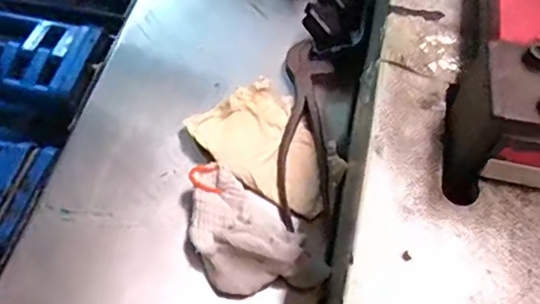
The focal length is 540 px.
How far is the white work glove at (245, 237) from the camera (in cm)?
40.0
